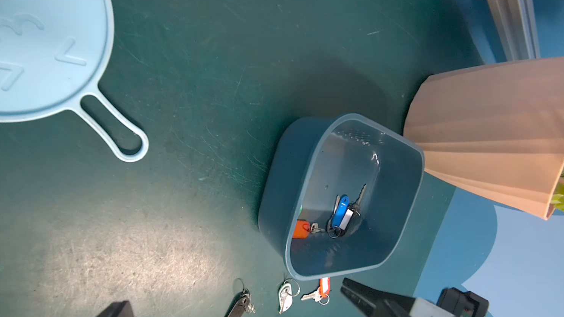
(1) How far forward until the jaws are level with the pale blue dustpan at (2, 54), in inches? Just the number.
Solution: 3.4
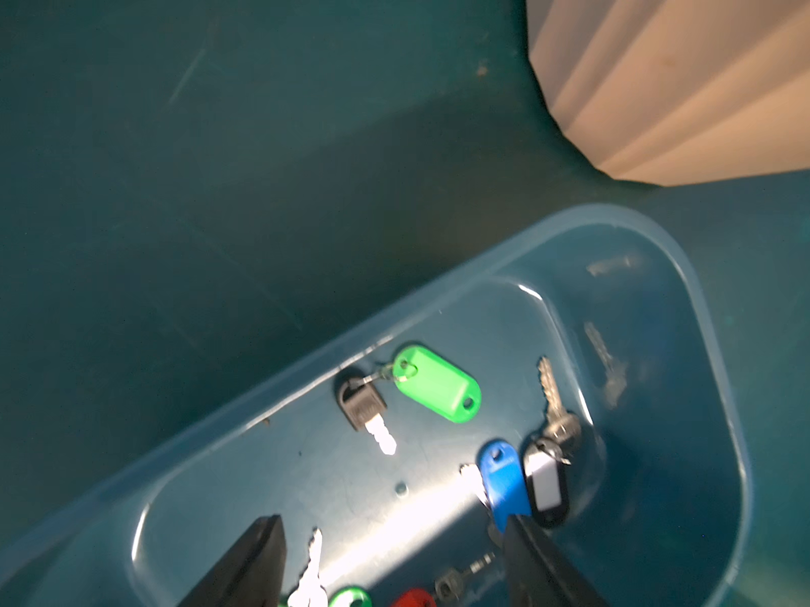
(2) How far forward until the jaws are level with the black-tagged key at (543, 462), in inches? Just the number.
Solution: 2.6
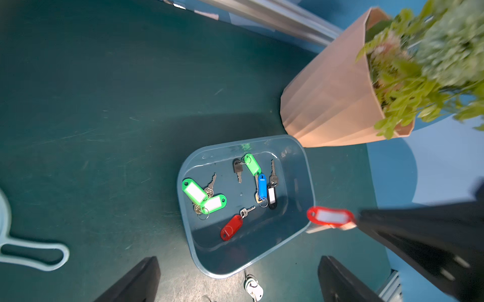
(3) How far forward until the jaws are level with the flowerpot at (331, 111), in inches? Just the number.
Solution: 8.7
